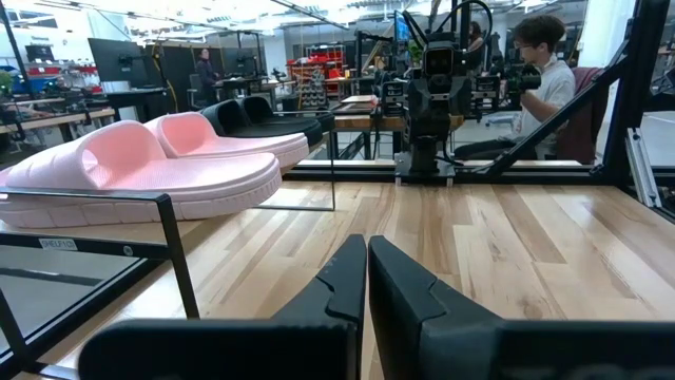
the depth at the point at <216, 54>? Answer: Roughly 462.8 cm
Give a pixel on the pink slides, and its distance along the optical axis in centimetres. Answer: <137, 168>, 29.5 cm
